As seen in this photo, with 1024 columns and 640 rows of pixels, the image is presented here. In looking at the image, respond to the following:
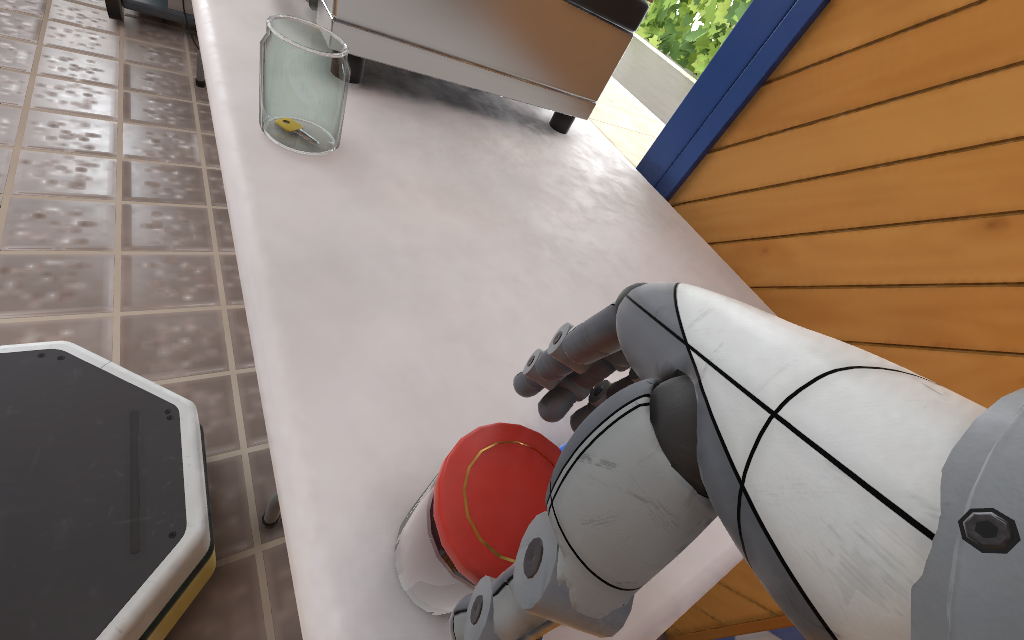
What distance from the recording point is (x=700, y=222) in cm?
86.3

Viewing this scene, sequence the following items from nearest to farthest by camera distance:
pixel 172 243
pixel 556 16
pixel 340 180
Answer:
pixel 340 180, pixel 556 16, pixel 172 243

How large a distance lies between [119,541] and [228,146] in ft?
1.765

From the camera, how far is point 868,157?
64.0 cm

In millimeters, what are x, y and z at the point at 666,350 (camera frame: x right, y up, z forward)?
(35, -7, 94)

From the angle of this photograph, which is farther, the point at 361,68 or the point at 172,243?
the point at 172,243

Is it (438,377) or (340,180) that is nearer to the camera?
(438,377)

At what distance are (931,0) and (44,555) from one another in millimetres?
1371

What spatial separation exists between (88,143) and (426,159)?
140.0 cm

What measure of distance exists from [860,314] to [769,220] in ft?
0.710

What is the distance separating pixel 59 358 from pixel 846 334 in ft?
4.143

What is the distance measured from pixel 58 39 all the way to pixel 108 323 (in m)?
1.346

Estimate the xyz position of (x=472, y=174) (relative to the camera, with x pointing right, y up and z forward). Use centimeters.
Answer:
(-5.5, 20.1, 57.0)

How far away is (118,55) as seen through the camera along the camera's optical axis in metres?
1.564

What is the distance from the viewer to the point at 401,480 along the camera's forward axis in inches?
10.50

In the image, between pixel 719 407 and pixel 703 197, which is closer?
pixel 719 407

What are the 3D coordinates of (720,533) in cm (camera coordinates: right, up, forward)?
(17.6, -18.1, 34.9)

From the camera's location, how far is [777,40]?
2.319 feet

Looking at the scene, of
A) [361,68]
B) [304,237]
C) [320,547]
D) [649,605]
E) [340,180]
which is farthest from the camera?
[361,68]

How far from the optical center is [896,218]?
62.1 cm

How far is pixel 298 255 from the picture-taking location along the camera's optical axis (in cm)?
35.0

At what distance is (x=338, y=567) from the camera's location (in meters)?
0.224

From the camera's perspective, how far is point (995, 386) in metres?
0.557
